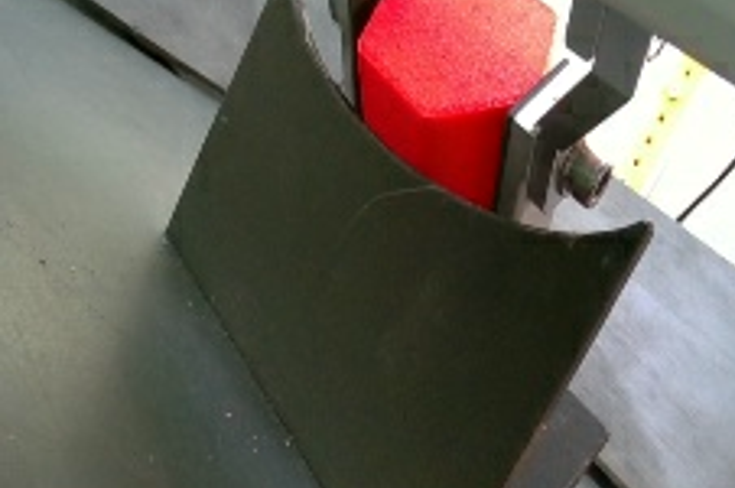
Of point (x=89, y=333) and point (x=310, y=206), point (x=310, y=206) is higher.
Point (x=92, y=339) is 0.0 centimetres above the work surface.
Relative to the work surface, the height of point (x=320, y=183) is 4.0 centimetres.
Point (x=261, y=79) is 4.7 centimetres above the work surface.
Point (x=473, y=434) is 3.1 centimetres above the work surface.
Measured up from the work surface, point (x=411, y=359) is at 3.1 centimetres.
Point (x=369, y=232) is 4.1 centimetres above the work surface.
